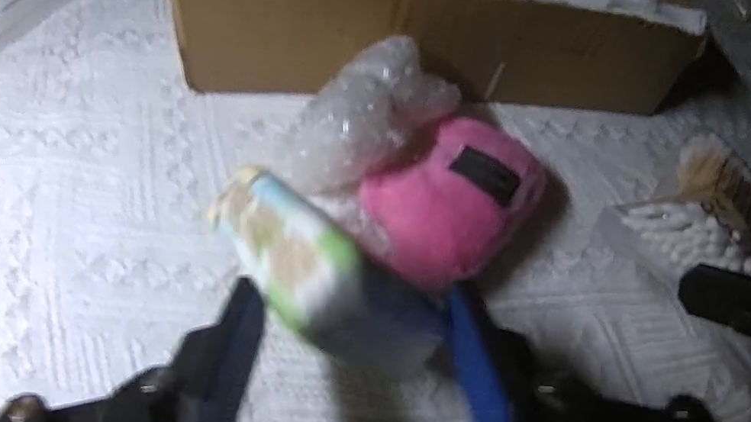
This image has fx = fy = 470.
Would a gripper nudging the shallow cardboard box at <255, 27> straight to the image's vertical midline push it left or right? Right.
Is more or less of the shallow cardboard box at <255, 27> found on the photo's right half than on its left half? Less.
